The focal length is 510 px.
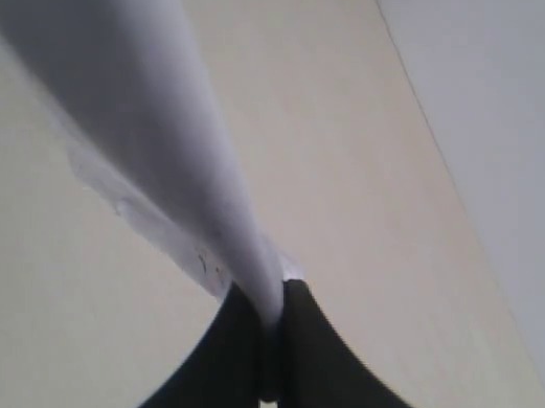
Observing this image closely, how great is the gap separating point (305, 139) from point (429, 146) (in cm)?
15.5

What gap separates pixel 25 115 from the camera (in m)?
0.371

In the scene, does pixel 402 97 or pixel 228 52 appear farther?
pixel 402 97

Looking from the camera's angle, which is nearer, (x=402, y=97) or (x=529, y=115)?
(x=529, y=115)

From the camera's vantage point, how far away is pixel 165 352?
40.0cm

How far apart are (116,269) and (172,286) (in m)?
0.045

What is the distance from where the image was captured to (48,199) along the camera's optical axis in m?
0.372

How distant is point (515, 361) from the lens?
0.574 metres

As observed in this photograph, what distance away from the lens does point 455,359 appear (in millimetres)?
534

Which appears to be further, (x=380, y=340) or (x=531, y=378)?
(x=531, y=378)

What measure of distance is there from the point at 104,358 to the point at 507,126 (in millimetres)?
389

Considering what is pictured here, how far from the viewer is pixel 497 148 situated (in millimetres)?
486

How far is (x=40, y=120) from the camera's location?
376mm

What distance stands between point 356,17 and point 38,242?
37.5cm

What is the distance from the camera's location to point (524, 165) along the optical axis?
0.469m

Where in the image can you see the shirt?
(141, 113)

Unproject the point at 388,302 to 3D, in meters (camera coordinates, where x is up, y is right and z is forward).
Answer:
(-0.095, 0.111, 0.504)

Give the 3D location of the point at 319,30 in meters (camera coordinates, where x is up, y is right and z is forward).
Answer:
(0.173, 0.047, 0.507)
